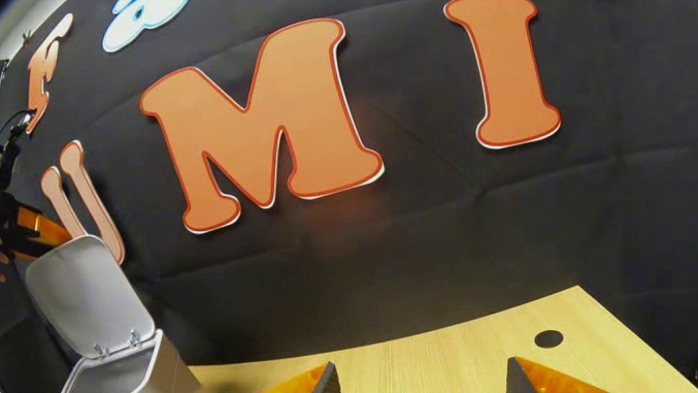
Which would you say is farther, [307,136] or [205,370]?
[205,370]

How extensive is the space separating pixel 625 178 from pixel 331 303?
659 mm

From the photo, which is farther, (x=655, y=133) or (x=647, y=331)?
(x=647, y=331)

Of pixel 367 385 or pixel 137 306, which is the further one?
pixel 367 385

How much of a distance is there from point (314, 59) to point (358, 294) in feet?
1.539

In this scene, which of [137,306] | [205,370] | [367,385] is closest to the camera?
[137,306]

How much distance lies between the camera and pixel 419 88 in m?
0.480

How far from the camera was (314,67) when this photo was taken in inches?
18.67

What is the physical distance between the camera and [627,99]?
449 mm

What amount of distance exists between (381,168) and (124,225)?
54.1 cm

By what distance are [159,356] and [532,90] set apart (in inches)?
27.96

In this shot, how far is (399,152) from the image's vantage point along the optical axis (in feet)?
1.684

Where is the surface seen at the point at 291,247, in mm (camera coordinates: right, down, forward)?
(-103, 98, 573)

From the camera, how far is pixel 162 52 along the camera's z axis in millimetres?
479

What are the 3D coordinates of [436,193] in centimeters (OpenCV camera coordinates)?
(14.3, -0.7, 53.1)

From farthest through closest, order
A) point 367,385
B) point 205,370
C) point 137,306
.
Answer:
point 205,370
point 367,385
point 137,306

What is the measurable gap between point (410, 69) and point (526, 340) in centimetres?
58.6

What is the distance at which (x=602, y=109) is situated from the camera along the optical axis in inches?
18.18

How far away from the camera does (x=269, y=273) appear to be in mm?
593

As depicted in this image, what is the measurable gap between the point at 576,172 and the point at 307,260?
0.526m

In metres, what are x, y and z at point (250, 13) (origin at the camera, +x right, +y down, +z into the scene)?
(-0.177, -0.340, 0.455)

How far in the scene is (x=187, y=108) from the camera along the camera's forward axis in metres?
0.501

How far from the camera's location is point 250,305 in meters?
0.620
